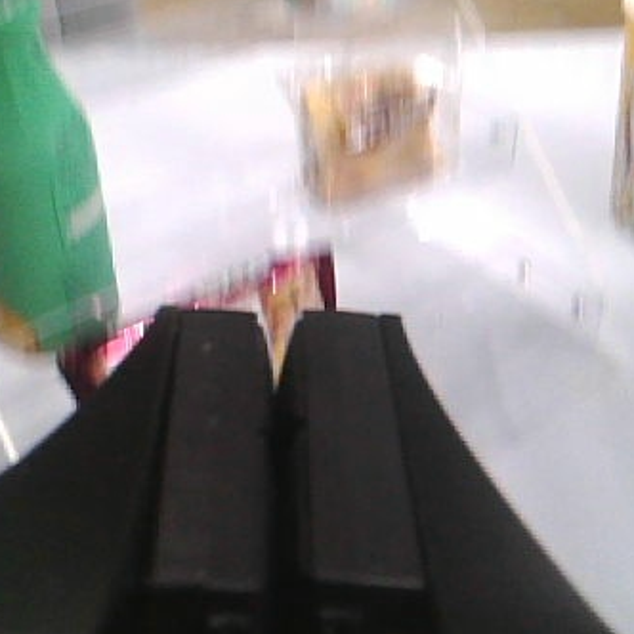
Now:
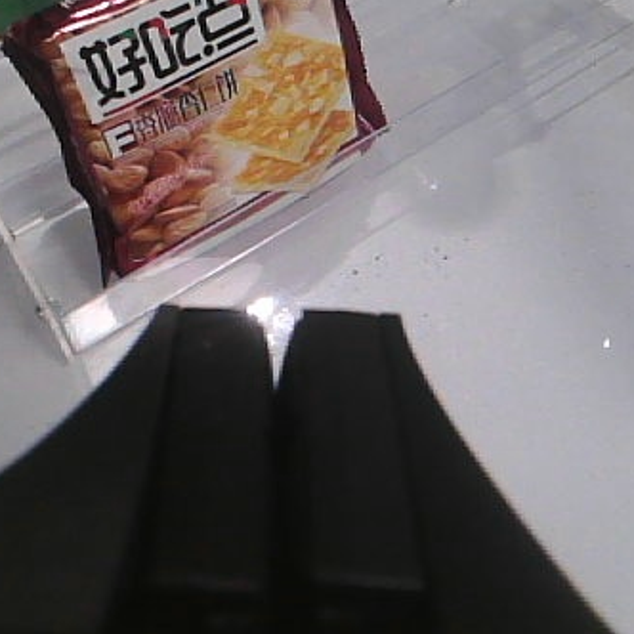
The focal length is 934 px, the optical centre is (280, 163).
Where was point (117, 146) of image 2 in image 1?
hidden
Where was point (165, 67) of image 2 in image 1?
hidden
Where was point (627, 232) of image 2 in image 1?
[599, 537]
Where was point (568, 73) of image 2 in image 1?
[538, 389]
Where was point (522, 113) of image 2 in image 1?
[500, 425]
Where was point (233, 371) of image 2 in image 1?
on the gripper
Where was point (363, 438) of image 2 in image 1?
on the gripper
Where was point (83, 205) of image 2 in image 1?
hidden
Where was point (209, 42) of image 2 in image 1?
hidden
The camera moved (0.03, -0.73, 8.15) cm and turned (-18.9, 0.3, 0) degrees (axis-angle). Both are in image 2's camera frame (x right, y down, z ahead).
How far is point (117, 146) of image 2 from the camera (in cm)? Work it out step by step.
Match in image 1: hidden, so can't triangulate
Estimated depth ≈ 36.2 cm
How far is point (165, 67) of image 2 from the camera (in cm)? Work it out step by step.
Match in image 1: hidden, so can't triangulate
Estimated depth ≈ 35.7 cm
